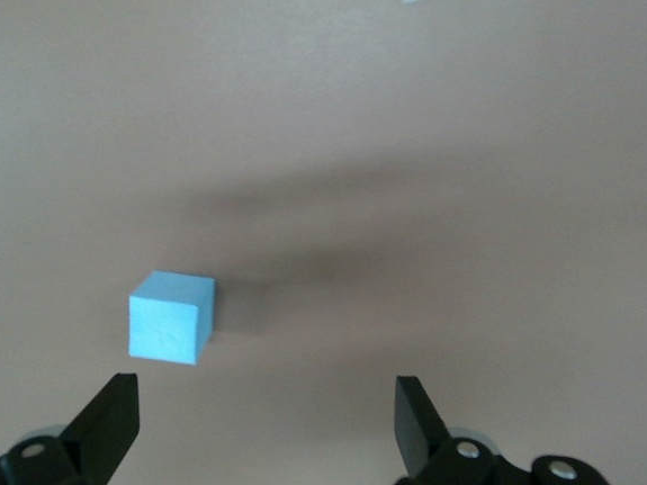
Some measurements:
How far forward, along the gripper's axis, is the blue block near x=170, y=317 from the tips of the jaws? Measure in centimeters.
approximately 21.8 cm
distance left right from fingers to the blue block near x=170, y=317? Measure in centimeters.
left by 10.1 cm
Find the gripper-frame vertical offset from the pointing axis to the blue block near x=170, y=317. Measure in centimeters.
down by 4.4 cm
